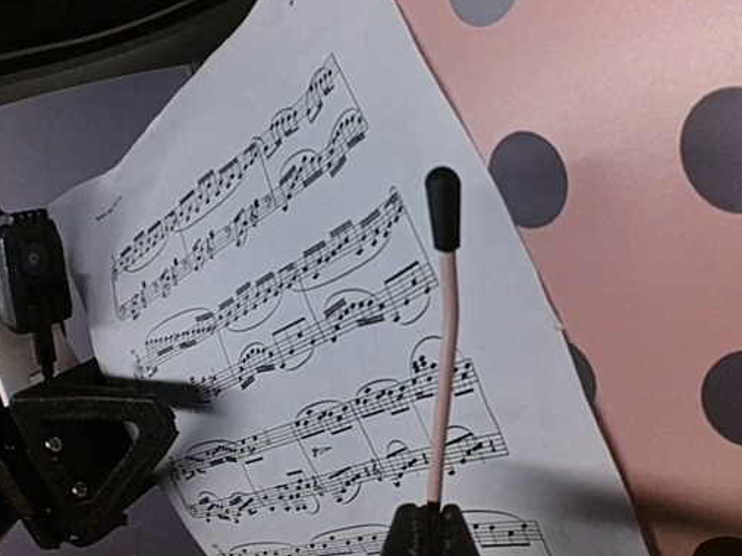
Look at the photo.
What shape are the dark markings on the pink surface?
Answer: The dark markings on the pink surface are round.
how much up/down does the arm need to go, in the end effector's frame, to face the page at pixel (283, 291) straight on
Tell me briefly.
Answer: Estimate: 1.8 centimeters up.
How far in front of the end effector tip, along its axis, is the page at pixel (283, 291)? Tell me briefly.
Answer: The page at pixel (283, 291): 7.0 centimeters.
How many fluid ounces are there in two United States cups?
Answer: 16 fluid ounces
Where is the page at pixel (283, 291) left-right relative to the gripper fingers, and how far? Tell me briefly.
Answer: Approximately 4.4 centimeters left.
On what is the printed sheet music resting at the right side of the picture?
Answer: The sheet music is resting on a pink surface with a spotted pattern.
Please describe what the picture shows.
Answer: The picture shows a sheet of printed music lying partly on a pink spotted surface, with a thin pink rod with a black tip extending over it and black mechanical parts at the left.
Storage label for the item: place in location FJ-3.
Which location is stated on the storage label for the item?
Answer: Location FJ-3
